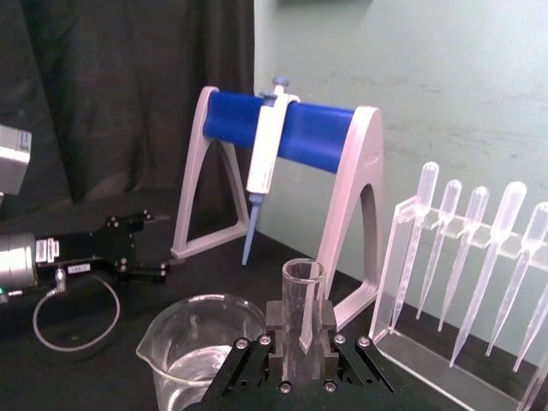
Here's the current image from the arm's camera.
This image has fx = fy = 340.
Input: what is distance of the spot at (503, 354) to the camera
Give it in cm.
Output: 40.1
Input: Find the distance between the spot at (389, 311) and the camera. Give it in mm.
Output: 400
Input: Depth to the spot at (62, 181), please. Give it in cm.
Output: 72.9
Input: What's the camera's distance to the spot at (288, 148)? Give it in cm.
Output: 41.0
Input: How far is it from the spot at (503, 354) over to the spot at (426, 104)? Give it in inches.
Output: 18.3
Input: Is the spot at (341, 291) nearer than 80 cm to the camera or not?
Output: yes
